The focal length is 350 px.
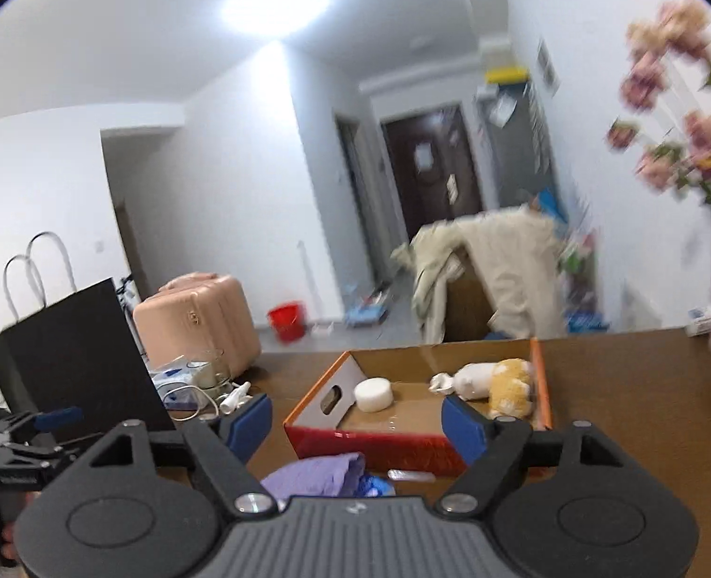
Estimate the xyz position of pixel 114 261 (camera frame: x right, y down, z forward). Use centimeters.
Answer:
(-202.8, -27.8, 244.6)

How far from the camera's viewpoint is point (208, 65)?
2.554m

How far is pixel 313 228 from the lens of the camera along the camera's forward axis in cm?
298.9

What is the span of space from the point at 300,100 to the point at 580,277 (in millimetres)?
2676

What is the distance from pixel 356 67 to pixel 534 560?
4.569 metres

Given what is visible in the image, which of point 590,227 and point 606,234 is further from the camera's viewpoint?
point 590,227

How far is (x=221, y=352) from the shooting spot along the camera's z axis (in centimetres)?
71.4

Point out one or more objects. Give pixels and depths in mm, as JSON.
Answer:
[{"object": "purple cloth", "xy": [315, 471], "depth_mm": 355}, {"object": "box", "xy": [381, 442], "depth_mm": 372}]

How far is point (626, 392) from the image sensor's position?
38.6 cm

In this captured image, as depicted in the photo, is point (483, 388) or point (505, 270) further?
point (505, 270)

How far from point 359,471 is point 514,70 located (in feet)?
10.857

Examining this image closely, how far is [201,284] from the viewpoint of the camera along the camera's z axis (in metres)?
0.741

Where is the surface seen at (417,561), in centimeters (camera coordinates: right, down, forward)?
(0.9, 3.8, 3.8)

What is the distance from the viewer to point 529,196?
8.675 ft

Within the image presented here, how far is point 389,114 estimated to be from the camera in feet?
14.733

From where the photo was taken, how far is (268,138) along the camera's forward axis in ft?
9.410

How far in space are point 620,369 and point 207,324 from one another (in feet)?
2.604

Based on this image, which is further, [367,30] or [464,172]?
[464,172]
